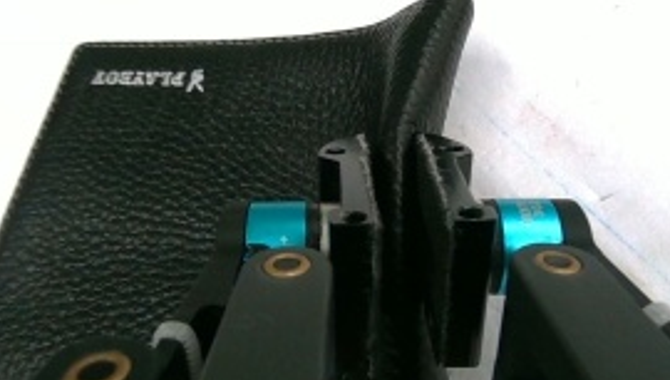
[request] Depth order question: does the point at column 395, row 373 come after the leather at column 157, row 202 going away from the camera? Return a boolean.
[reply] false
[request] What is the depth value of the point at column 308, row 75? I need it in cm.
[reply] Somewhere near 12.2 cm.
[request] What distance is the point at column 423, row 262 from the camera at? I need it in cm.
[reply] Roughly 9.6 cm.
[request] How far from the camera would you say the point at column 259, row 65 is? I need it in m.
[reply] Estimated at 0.127 m.
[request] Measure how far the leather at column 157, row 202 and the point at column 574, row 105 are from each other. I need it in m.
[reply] That's roughly 0.096 m.
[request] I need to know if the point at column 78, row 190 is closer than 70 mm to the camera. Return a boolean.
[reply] false
